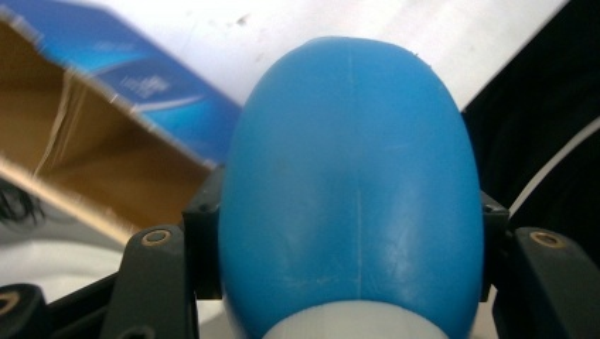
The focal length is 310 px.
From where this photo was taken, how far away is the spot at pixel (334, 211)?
6.3 cm.

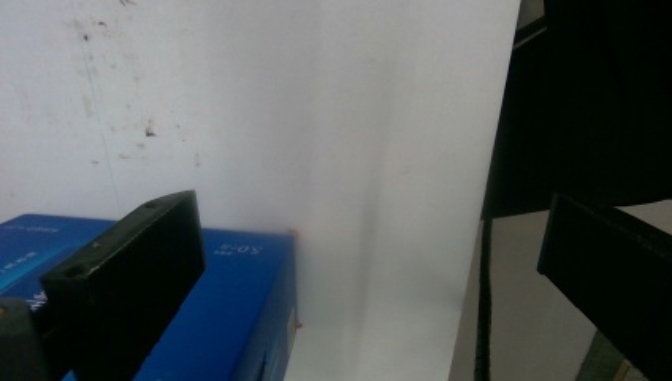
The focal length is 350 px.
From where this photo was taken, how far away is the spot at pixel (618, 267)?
7.0 cm.

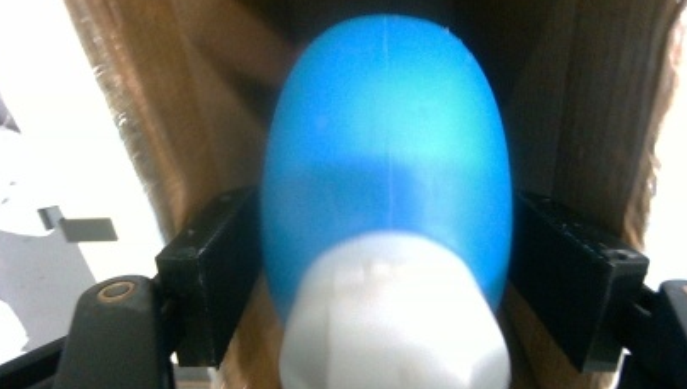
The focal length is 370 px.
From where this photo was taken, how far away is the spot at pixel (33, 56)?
24.1 cm.

